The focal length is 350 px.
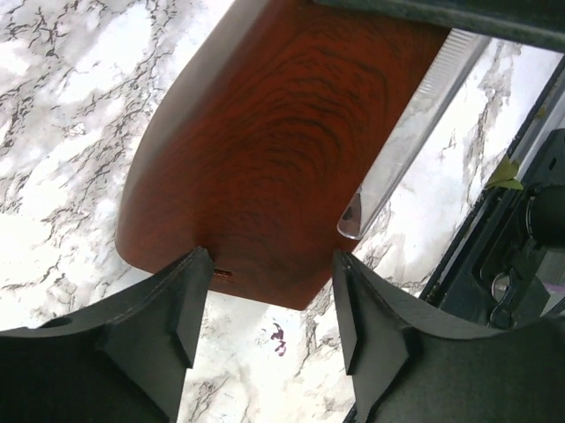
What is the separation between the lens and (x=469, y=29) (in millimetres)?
80

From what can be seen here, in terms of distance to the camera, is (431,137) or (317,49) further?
(431,137)

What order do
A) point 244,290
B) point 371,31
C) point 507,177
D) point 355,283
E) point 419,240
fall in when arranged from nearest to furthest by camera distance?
point 371,31 < point 355,283 < point 244,290 < point 419,240 < point 507,177

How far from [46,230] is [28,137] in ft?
0.169

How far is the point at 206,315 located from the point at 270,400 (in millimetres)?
82

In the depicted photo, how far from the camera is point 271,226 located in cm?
13.9

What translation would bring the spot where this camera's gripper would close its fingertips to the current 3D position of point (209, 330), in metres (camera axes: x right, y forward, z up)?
(-0.043, 0.079, -0.057)

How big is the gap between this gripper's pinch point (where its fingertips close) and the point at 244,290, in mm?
35

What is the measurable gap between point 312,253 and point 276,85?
0.249ft

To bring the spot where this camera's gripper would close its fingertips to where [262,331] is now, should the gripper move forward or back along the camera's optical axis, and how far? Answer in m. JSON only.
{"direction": "forward", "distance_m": 0.094}

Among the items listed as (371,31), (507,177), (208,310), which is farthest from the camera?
(507,177)

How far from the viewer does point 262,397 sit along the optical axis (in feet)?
0.803

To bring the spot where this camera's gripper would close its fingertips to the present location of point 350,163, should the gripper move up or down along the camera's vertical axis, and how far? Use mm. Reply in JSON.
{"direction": "up", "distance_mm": 36}

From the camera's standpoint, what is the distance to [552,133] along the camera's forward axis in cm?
37.0

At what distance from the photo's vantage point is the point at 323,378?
0.265 meters

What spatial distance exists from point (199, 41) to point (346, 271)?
7.14 inches

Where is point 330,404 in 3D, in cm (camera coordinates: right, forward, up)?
(3.5, 26.8, -14.7)

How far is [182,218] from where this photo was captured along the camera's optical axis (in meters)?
0.137

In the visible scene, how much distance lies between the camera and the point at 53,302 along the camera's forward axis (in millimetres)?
192

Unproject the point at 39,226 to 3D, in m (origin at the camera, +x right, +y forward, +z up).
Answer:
(-0.136, 0.188, -0.006)

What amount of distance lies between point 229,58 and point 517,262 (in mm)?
362

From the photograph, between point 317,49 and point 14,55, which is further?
point 14,55

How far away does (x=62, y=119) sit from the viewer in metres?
0.192

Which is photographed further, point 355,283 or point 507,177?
point 507,177

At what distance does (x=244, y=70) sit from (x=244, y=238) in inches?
2.75

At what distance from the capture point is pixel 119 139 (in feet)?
0.668

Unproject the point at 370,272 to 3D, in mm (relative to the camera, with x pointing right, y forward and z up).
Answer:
(28, 115, -19)
